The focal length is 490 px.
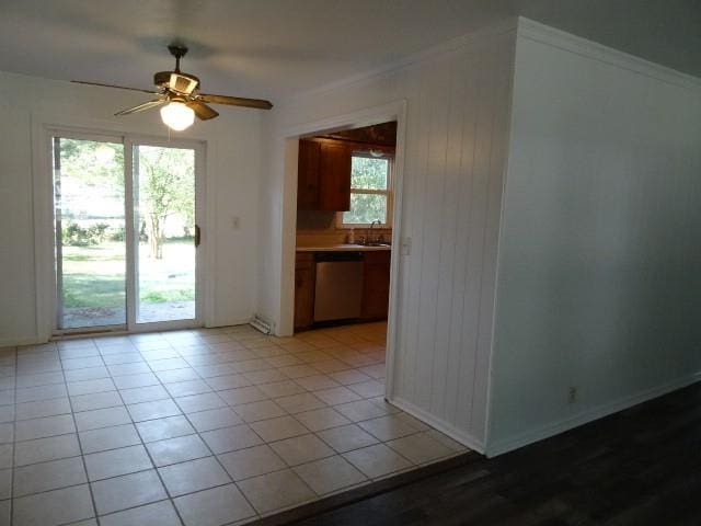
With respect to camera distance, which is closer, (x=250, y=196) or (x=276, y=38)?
(x=276, y=38)

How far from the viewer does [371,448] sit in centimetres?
282

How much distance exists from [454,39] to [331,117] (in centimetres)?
144

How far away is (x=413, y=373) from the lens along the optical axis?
3.29m

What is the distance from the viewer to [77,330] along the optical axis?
15.9 ft

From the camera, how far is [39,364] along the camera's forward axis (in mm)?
4000

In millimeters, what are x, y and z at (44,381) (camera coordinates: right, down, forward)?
(-2252, 874, 3635)

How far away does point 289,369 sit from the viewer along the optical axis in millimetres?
4125

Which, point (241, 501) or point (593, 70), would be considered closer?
point (241, 501)

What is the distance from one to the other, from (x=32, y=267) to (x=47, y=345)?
720 millimetres

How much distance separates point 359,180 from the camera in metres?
6.27

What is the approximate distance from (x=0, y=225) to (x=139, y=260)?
1.19 metres

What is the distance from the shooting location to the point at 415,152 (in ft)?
10.5

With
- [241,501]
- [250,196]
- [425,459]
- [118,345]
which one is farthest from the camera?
[250,196]

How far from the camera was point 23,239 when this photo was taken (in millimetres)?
4402

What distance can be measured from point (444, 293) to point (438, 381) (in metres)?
0.56

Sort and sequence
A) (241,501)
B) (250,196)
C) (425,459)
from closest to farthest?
(241,501), (425,459), (250,196)

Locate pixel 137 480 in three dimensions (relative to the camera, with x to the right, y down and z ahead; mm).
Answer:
(-1046, 1068, 2426)

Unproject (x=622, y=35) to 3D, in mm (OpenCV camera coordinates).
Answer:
(1495, -1248, 2713)

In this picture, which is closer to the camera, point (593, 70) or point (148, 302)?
point (593, 70)

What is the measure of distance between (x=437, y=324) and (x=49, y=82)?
13.0ft

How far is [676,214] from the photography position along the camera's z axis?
12.0 feet

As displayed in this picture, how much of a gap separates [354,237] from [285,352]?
209 cm
